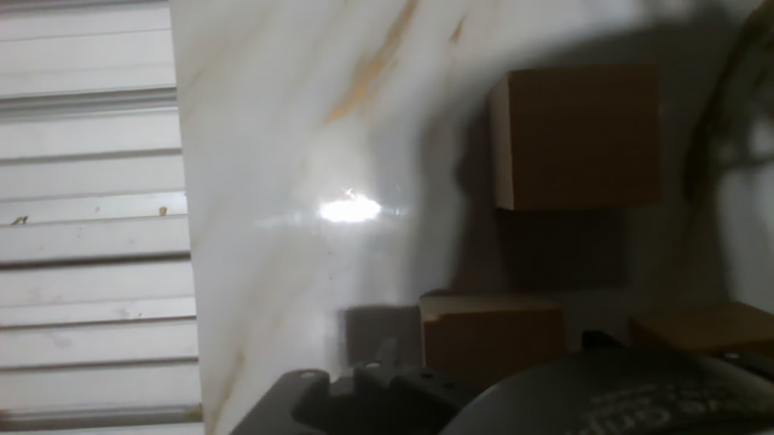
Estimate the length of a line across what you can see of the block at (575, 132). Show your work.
True size ≈ 4.8 cm
Edges: (572, 68), (579, 208)
Apparent size = √((579 − 572)² + (208 − 68)²) = 140 px
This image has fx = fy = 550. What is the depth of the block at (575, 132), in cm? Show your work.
Distance from the camera = focal length × true size / apparent size = 550 × 4.8 / 140 = 18.9 cm
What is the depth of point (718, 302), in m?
0.24
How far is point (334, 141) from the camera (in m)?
0.23
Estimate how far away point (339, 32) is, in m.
0.23
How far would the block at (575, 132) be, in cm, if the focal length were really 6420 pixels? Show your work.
Distance from the camera = focal length × true size / apparent size = 6420 × 4.8 / 140 = 220.1 cm
